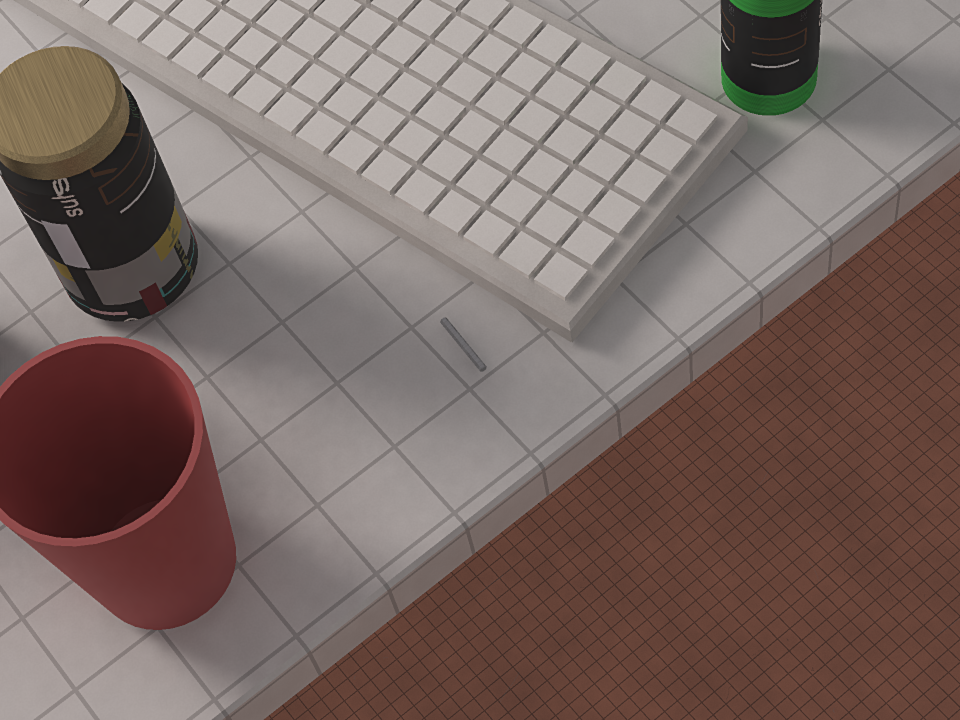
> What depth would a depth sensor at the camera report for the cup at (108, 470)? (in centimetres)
approx. 78.5 centimeters
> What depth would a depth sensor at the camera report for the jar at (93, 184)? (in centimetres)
approx. 76.8 centimeters
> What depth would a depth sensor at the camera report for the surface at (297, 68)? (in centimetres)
approx. 89.6 centimeters
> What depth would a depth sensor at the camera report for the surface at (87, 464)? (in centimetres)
approx. 77.5 centimeters
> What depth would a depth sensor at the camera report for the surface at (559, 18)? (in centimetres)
approx. 89.7 centimeters
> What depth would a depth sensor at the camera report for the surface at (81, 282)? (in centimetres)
approx. 82.8 centimeters
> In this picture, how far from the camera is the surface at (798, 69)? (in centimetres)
approx. 85.1 centimeters
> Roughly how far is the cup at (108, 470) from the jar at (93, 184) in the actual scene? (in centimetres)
approx. 11.3 centimeters
